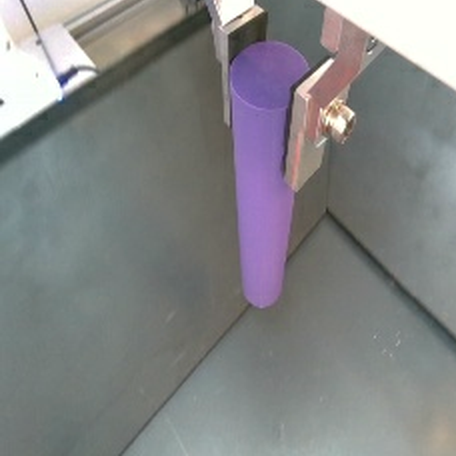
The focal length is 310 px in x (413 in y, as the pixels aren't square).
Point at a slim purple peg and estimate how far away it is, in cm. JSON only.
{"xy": [265, 77], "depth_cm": 13.7}
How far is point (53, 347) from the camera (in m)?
0.25
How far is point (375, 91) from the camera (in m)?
0.36
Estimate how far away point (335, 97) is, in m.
0.12
